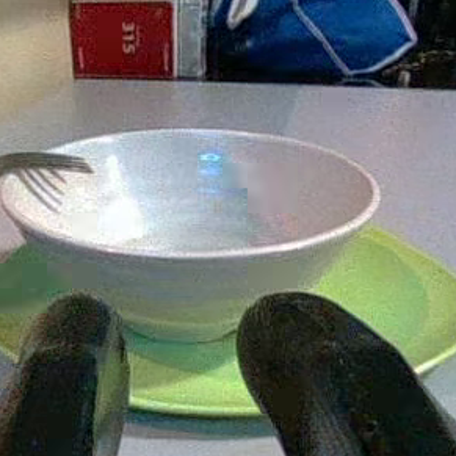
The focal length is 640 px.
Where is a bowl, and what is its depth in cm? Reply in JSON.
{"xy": [190, 224], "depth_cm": 33.1}
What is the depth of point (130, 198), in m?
0.33
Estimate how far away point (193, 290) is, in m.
0.22
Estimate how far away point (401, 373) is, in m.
0.07
